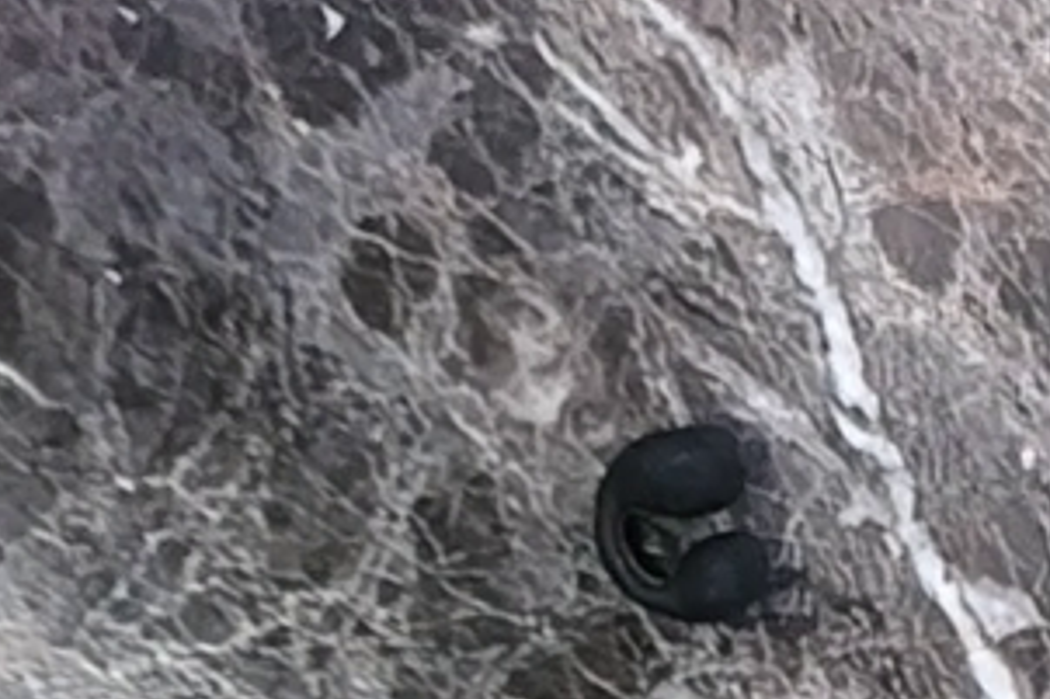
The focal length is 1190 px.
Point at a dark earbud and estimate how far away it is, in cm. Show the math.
Location: (672, 478)
Edges: (651, 437), (705, 621)
Size in the image = √((705 - 651)² + (621 - 437)²) = 192 px
Actual size ≈ 2.5 cm
Distance = focal length × actual size / size in the image = 1190 × 2.5 / 192 = 15.5 cm
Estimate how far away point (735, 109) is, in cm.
18.2
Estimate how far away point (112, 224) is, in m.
0.18
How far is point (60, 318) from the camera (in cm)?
17.5
